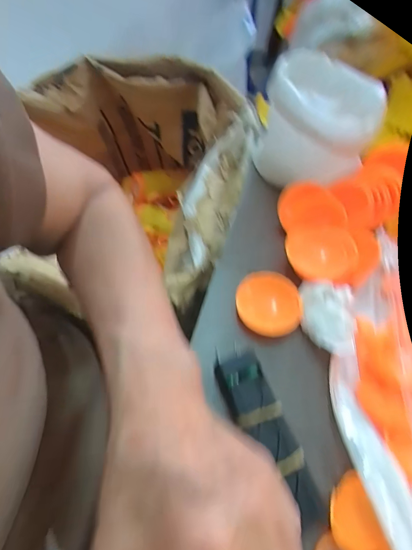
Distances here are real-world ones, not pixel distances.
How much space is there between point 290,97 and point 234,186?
0.121 meters

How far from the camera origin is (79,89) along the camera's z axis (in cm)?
46.7

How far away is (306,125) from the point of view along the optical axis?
28.2cm

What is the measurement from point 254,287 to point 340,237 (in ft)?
0.308

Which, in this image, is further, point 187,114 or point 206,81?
point 187,114

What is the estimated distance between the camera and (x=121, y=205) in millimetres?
242

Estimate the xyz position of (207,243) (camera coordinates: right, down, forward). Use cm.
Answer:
(0.1, -3.3, 31.8)

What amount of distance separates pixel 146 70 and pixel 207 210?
27.4 cm

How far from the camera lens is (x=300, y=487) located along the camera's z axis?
18.8 cm

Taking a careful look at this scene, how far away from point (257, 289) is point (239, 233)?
3.52 inches

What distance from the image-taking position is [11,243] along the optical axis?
0.203 m

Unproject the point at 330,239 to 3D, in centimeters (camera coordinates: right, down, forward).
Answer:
(11.5, -3.3, 27.8)

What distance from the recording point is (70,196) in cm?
22.6

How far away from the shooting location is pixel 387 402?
8.68 inches

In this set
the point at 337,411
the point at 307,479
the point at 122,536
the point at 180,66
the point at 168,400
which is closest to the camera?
the point at 122,536

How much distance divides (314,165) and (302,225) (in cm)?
6.8

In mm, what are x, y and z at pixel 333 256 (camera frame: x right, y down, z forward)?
(116, -17, 274)

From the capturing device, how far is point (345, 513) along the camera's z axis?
192 mm

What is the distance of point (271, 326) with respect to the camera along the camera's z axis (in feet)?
0.813

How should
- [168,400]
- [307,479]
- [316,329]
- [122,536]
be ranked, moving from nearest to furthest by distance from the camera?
[122,536], [168,400], [307,479], [316,329]

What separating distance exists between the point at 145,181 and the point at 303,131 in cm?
37.8

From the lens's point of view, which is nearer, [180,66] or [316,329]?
[316,329]
